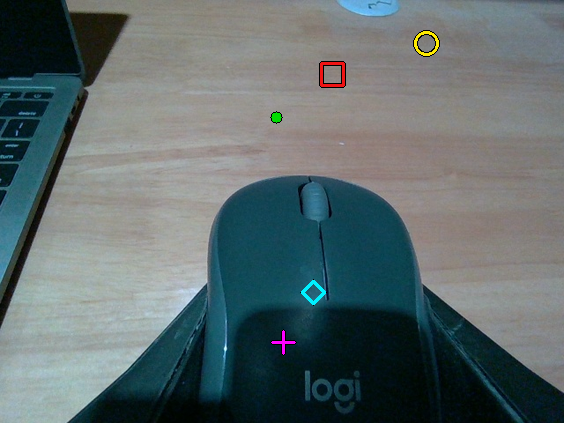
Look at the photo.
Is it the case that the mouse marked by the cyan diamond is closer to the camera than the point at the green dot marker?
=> yes
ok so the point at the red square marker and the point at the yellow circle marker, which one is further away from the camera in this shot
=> the point at the yellow circle marker
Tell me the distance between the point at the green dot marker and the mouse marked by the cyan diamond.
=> 7.8 inches
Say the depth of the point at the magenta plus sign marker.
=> 2.8 inches
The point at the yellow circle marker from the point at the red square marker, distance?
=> 4.7 inches
